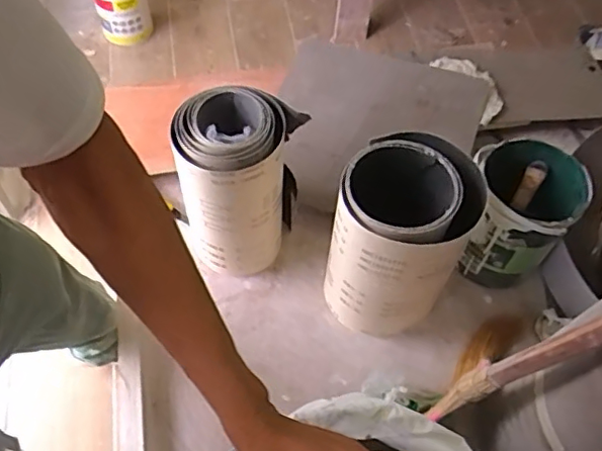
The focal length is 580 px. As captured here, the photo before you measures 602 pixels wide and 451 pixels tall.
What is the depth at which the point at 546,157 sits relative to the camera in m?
1.027

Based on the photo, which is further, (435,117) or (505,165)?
(435,117)

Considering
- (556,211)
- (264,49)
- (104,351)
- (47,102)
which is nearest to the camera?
(47,102)

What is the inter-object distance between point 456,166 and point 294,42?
1325 mm

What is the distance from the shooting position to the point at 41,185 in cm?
39.1

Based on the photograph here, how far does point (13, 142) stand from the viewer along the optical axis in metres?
0.307

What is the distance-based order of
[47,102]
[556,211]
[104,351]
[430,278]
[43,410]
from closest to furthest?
[47,102], [430,278], [556,211], [104,351], [43,410]

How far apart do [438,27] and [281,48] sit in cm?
56.8

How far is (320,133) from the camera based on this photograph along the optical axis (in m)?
1.208

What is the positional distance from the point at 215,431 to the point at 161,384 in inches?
5.21

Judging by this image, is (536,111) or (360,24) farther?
(360,24)

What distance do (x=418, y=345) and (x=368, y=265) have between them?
10.55 inches

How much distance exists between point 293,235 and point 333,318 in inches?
7.63

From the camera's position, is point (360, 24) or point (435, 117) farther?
point (360, 24)

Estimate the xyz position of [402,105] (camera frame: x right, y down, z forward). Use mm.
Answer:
(212, -250, 1246)

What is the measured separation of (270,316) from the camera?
1.026 meters

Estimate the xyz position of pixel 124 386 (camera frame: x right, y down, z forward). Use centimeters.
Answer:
(-28.6, 26.3, 91.1)

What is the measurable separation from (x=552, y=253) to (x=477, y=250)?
157mm

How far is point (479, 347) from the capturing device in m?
1.012

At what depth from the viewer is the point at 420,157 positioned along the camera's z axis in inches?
34.38

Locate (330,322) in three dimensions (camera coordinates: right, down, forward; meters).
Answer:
(0.053, 0.176, 1.036)

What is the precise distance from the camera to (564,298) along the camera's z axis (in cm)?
105.8

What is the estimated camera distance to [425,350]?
1030 mm
